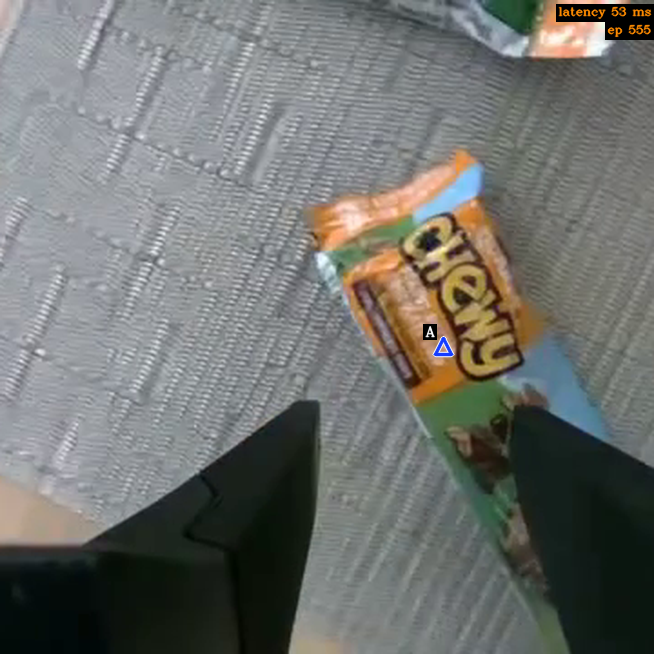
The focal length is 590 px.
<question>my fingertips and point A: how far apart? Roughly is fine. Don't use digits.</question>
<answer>two centimetres</answer>
